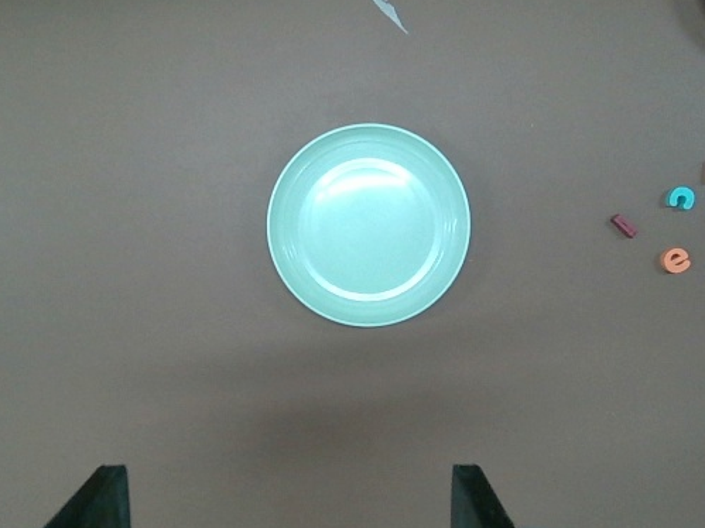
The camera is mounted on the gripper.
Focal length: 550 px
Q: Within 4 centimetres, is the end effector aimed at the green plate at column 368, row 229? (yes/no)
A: no
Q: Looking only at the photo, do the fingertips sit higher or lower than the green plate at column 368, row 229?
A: lower
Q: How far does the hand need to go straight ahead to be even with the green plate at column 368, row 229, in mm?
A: 394 millimetres
